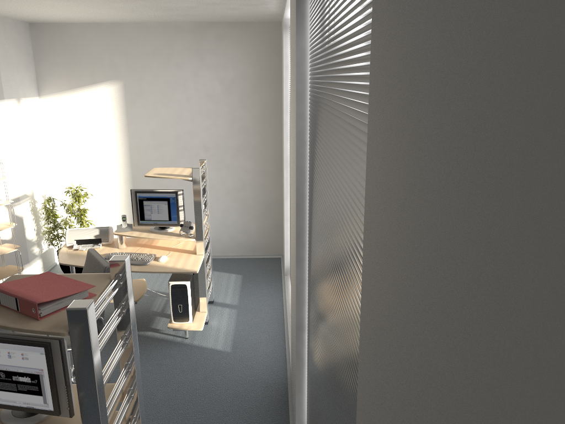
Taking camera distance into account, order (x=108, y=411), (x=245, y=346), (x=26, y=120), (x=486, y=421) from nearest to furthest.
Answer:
(x=486, y=421)
(x=108, y=411)
(x=245, y=346)
(x=26, y=120)

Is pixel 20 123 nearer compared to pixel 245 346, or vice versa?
pixel 245 346

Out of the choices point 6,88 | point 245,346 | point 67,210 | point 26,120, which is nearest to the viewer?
point 245,346

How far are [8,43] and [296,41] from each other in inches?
169

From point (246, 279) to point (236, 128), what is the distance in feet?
6.23

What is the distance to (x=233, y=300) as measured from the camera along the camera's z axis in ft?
17.6

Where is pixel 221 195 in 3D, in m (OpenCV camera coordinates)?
(-0.80, -0.22, 6.40)

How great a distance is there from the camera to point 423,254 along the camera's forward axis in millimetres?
412

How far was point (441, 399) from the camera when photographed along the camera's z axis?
1.22 feet

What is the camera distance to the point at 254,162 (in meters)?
6.30

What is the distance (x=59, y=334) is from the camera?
1.74 metres

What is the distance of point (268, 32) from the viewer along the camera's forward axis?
19.3ft

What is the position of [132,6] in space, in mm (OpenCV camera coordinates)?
(-1393, -1904, 4532)

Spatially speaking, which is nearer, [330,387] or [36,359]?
[330,387]

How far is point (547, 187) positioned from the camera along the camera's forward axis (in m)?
0.22

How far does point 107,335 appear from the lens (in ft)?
6.65

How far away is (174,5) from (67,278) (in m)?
3.23

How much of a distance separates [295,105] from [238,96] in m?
3.59

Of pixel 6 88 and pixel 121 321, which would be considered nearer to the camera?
pixel 121 321

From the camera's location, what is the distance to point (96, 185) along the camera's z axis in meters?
6.34

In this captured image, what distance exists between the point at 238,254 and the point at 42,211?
8.26 ft

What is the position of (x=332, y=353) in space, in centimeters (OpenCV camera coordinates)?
(17, 47, 164)

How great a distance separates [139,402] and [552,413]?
2.44 m
